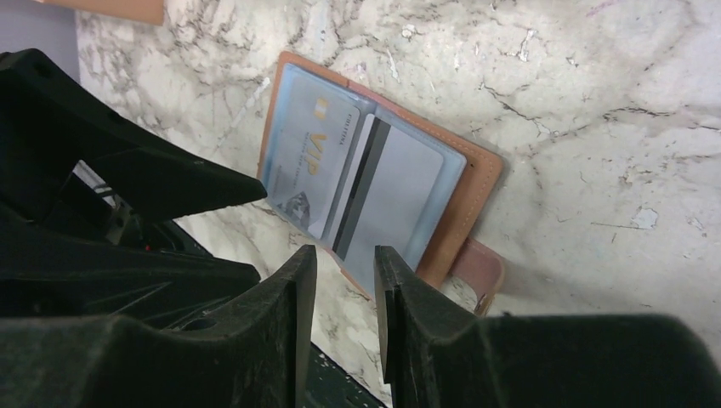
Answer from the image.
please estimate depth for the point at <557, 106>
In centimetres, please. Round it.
14

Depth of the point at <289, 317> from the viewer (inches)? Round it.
4

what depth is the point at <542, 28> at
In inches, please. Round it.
6

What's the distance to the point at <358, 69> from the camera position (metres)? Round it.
0.20

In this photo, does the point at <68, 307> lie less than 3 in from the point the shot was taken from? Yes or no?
No

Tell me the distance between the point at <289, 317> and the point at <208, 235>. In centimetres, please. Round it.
30

